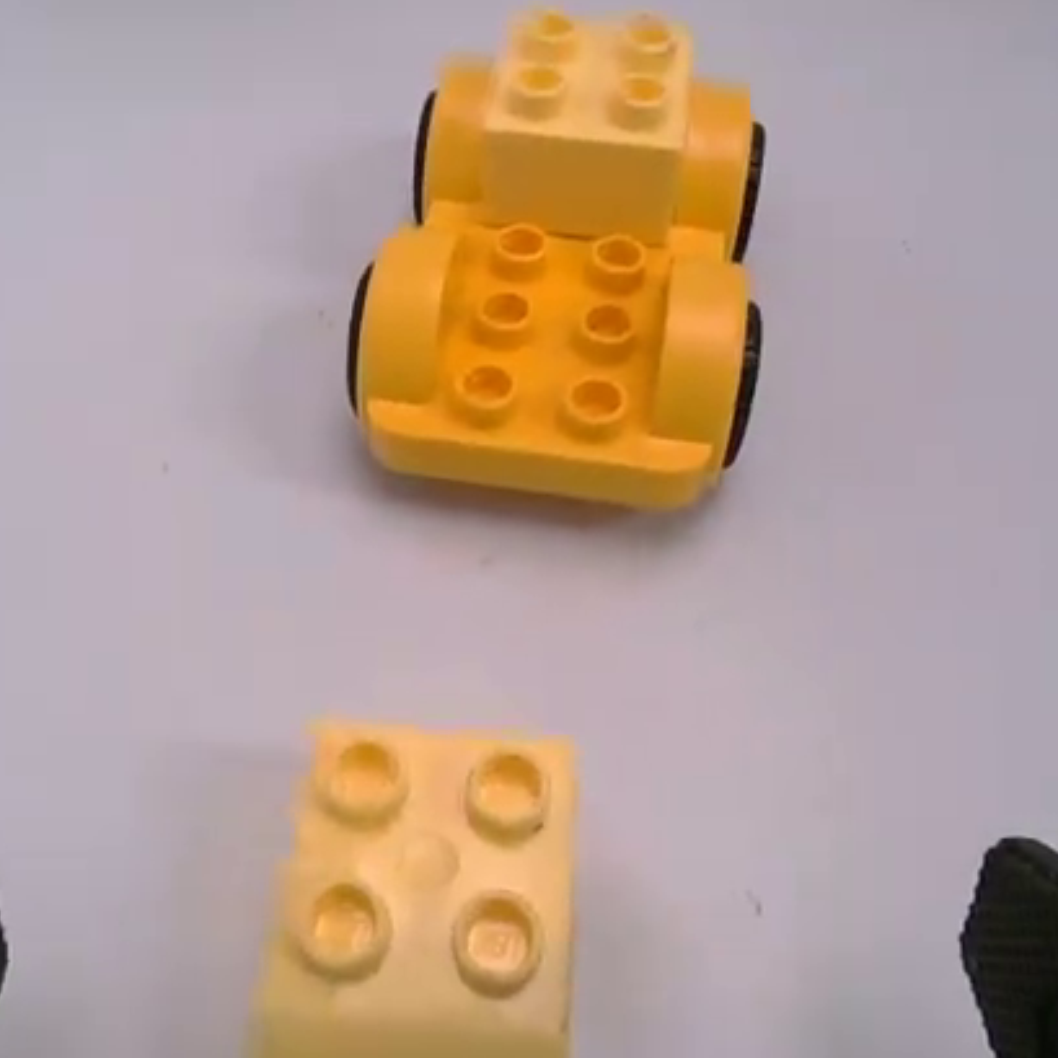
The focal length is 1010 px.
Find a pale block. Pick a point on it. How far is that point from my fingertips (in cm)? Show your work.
Where the fingertips would meet: pixel (487, 904), depth ≈ 9.5 cm
Pale block: pixel (425, 942), depth ≈ 10.1 cm
Ahead = object depth - fingertip depth = 10.1 - 9.5 = 0.6 cm
Right of the fingertips ≈ -0.6 cm
Down from the fingertips ≈ 0.6 cm
Distance = sqrt(ahead^2 + right^2 + down^2) = sqrt(0.6^2 + (-0.6)^2 + 0.6^2) = 1.0 cm
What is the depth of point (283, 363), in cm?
18.1
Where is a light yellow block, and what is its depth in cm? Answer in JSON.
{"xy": [591, 128], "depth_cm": 15.7}
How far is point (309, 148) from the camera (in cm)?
21.7
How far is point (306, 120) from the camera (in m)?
0.22
